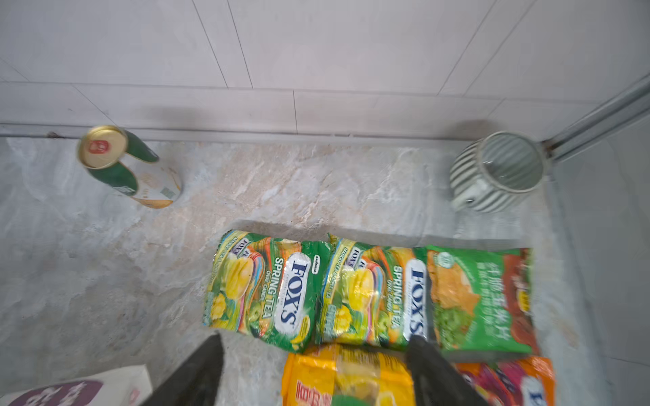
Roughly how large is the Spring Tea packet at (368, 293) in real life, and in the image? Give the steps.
True size ~ 13.6 cm
Opposite edges: (322, 288), (428, 301)
Apparent size = sqrt((428 - 322)**2 + (301 - 288)**2) = 107 px
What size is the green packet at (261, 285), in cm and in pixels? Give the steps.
True size ~ 14.4 cm
Opposite edges: (211, 273), (317, 299)
Apparent size = sqrt((317 - 211)**2 + (299 - 273)**2) = 109 px
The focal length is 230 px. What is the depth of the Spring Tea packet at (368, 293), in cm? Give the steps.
Distance = focal length * true size / apparent size = 230 * 13.6 / 107 = 29.2 cm
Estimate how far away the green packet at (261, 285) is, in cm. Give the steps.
Distance = focal length * true size / apparent size = 230 * 14.4 / 109 = 30.4 cm
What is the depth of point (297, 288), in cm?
29.8
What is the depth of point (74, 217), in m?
0.36
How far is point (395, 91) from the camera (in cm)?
32.7
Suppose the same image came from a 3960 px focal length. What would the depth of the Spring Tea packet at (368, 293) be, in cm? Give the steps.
Distance = focal length * true size / apparent size = 3960 * 13.6 / 107 = 503.3 cm
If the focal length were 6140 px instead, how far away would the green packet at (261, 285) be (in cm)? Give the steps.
Distance = focal length * true size / apparent size = 6140 * 14.4 / 109 = 811.2 cm
